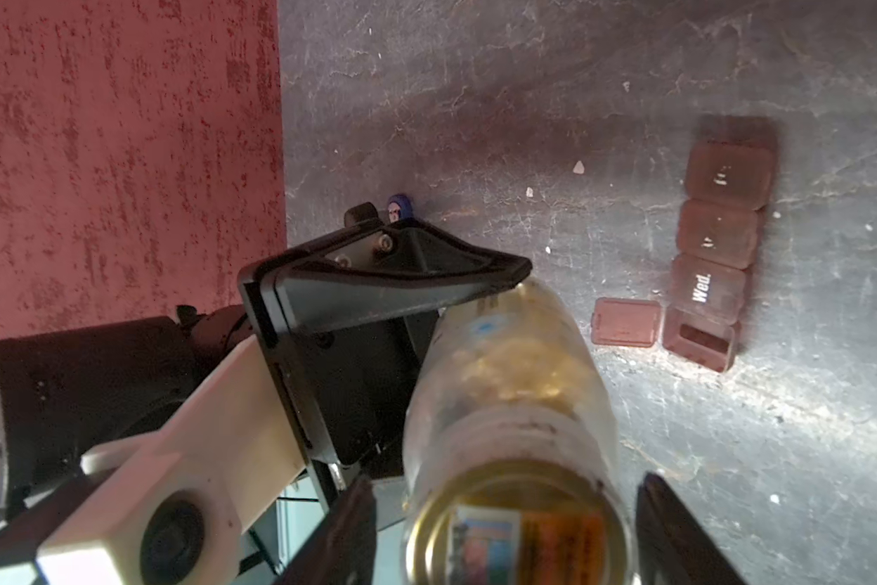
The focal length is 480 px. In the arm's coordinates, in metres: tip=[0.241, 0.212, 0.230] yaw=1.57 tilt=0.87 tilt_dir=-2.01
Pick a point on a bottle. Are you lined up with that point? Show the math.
Bottle: at (518, 541)
Spot straight below the gripper: (494, 508)
Error right in the image ~ 0.015 m
Error up in the image ~ 0.006 m (measured in the arm's xy plane; from this camera angle, the point appears below the landing spot)
Image right, in the arm's axes = (cos(yaw), sin(yaw)) = (cos(1.57), sin(1.57)) = (0.001, 1.000)
Image up, in the arm's axes = (-sin(yaw), cos(yaw)) = (-1.000, 0.001)
Move = error right * image right + error up * image up = 0.015 * (0.001, 1.000) + 0.006 * (-1.000, 0.001) = (-0.006, 0.015) m
Goal = tip + move = (0.241, 0.212) + (-0.006, 0.015) = (0.235, 0.227) m
Length of the move = sqrt((-0.006)**2 + 0.015**2) = 0.016 m
Lined up (within 0.02 m)? 0.016 < 0.02, so yes
